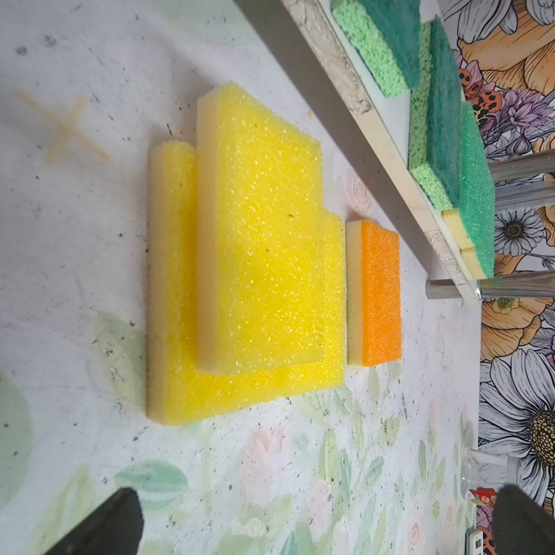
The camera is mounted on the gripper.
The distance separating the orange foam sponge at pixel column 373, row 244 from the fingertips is 24 centimeters.
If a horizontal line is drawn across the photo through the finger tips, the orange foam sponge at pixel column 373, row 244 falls above it.
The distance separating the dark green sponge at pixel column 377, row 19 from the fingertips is 21 centimeters.
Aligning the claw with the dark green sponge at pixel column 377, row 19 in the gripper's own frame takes 3 centimeters to the right and 13 centimeters up.
